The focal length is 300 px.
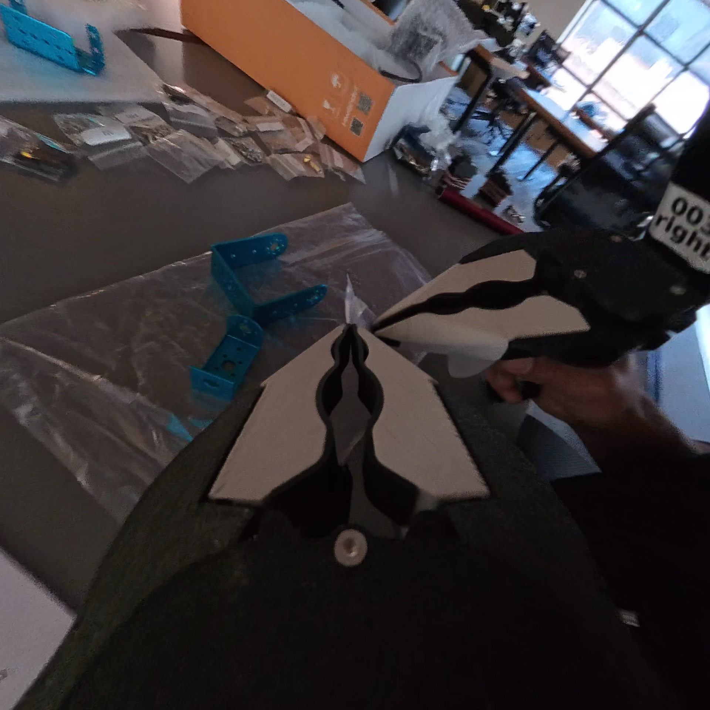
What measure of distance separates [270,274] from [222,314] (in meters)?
0.055

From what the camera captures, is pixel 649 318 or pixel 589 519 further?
pixel 589 519

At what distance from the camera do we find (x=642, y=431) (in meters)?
0.210

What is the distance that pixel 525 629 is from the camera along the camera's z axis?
0.043m

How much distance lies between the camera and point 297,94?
369 millimetres

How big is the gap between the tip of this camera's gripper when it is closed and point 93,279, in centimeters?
16.1

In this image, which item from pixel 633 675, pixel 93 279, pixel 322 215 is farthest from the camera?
pixel 322 215

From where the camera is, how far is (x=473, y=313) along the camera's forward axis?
0.148 metres

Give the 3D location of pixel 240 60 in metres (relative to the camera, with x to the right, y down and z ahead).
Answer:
(-0.143, -0.368, 0.372)

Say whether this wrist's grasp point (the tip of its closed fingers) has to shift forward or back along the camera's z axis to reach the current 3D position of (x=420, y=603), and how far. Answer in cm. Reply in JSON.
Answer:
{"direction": "back", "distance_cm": 10.8}

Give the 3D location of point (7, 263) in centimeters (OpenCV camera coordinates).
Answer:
(-18.9, -5.0, 16.2)

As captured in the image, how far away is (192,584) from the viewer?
0.047 metres

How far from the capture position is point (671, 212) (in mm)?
146

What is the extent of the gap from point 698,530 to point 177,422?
290mm

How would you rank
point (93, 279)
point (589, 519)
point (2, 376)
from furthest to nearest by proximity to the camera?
point (589, 519) > point (93, 279) > point (2, 376)

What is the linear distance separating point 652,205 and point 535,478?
2.354m

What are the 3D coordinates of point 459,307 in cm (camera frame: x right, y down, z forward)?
(5.7, -2.6, 16.3)

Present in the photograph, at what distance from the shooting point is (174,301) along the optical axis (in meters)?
0.191

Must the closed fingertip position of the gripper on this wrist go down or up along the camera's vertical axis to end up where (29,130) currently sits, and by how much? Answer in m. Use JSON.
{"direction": "up", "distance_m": 0.141}

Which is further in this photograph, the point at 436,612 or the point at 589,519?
the point at 589,519

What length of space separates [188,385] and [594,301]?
0.220 meters

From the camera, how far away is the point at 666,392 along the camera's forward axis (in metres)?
2.119

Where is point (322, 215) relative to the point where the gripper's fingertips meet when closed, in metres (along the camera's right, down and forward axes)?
(-0.033, -0.127, 0.149)

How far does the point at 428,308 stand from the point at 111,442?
0.558 feet

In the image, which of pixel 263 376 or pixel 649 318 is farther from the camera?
pixel 263 376

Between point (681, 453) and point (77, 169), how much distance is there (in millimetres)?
470

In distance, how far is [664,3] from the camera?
11.739 ft
